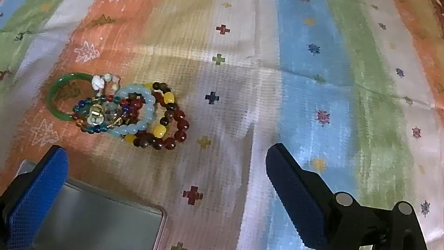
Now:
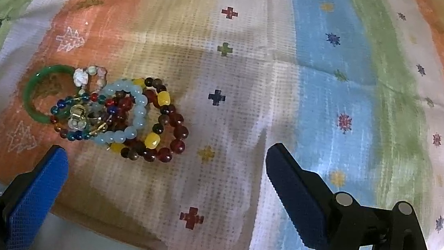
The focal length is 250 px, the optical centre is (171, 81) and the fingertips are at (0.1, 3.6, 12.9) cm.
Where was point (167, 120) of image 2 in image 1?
[172, 115]
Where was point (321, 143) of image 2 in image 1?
[302, 134]
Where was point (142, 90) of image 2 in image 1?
[151, 92]
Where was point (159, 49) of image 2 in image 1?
[164, 60]
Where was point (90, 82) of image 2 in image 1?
[106, 87]
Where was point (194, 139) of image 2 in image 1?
[194, 130]
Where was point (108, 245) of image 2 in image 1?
[123, 217]
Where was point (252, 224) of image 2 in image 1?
[244, 199]
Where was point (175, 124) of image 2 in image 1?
[178, 119]
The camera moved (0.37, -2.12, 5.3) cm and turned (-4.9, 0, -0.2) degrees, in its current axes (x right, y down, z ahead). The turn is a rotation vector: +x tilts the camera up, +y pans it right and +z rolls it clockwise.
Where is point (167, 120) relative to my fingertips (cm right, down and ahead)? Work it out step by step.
In image 1: (172, 115)
Lens distortion: small
Corrected for the turn = (172, 115) rotated by (4.9, 0, 0.2) degrees = (172, 93)
Parallax in y = 93 − 120 = -27 px
Pixels from centre = 93 − 81 = 12 px
Depth = (focal length × move down − pixels from centre × move ahead) / parallax = (250 × (-2.12) − 12 × 5.3) / (-27) = (-530 − 63.6) / (-27) = -593.6 / (-27) = 22.0 cm
Right of the camera = (x − centre x) × depth / focal length = (167 − 171) × 22.0 / 250 = -0.4 cm
Down from the camera = (y − centre y) × depth / focal length = (120 − 81) × 22.0 / 250 = 3.4 cm
From the fingertips = (right, down, depth) − fingertips = (-0.4, 3.4, 22.0) − (0.1, 3.6, 12.9) = (-0.5, -0.2, 9.1) cm
Between the fingers? no
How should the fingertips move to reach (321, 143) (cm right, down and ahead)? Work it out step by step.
In image 1: (302, 134)
Lens distortion: too large to triangulate
Depth ≈ 20.7 cm
Right of the camera ≈ 14.7 cm
Down from the camera ≈ 6.1 cm
From the fingertips = (right, down, depth) − fingertips = (14.7, 6.1, 20.7) − (0.1, 3.6, 12.9) = (14.6, 2.5, 7.8) cm
Between the fingers? no
